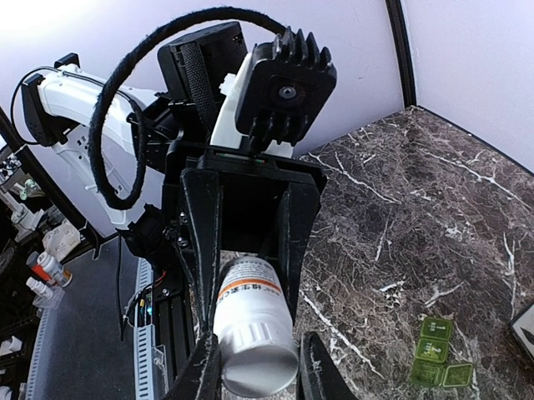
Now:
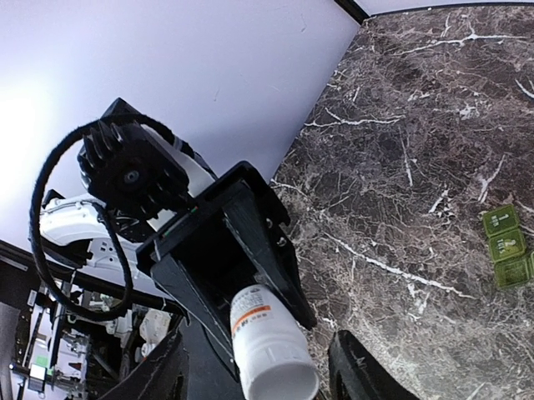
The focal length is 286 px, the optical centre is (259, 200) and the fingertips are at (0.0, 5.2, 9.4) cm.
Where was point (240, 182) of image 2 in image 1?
[311, 178]
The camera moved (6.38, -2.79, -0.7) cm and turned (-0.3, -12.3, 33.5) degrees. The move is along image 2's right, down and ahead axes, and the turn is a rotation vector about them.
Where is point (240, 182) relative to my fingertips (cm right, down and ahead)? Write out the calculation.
Same point in image 1: (311, 178)
Lens distortion: small
Corrected for the turn = (311, 178) rotated by (0.3, 12.3, -33.5) degrees = (351, 131)
Disparity in x = 351 − 240 = 111 px
Pixels from centre = 351 − 259 = 92 px
Depth = (focal length × move right − pixels from centre × move ahead) / disparity = (286 × 6.38 − 92 × (-0.7)) / 111 = (1824.68 − (-64.4)) / 111 = 1889.08 / 111 = 17.0 cm
Right of the camera = (x − centre x) × depth / focal length = (240 − 259) × 17.0 / 286 = -1.1 cm
Down from the camera = (y − centre y) × depth / focal length = (182 − 200) × 17.0 / 286 = -1.1 cm
From the fingertips = (right, down, depth) − fingertips = (-1.1, -1.1, 17.0) − (0.0, 5.2, 9.4) = (-1.1, -6.3, 7.6) cm
Would closing now pinch that exact spot? no
